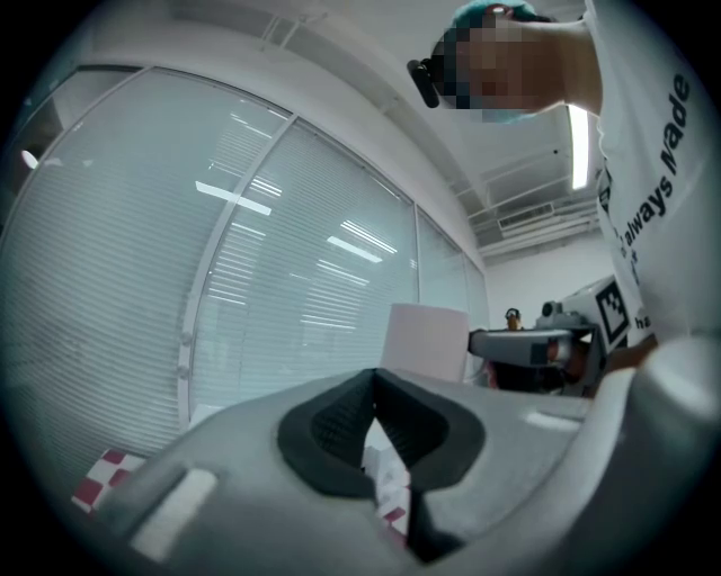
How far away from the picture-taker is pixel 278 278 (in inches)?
24.15

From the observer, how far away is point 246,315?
1.672 ft

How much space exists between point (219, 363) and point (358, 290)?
0.66 meters

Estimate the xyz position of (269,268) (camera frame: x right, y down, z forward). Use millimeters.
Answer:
(-353, -73, 597)

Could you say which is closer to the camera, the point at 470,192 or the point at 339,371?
the point at 339,371

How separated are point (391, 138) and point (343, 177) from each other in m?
1.19

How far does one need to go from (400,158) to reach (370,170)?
687mm

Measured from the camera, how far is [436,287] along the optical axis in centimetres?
144.3

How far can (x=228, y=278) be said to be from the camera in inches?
19.32

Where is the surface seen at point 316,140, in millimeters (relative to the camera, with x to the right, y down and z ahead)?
(-300, -949, 868)

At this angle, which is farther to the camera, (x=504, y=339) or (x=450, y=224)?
(x=450, y=224)

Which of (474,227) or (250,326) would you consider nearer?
(250,326)

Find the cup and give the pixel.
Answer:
(427, 335)

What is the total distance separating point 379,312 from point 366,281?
0.18 metres

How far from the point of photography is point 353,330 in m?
0.79

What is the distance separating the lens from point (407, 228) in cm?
131.4

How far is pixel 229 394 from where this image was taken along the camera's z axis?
1.342 feet

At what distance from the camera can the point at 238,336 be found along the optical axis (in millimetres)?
478
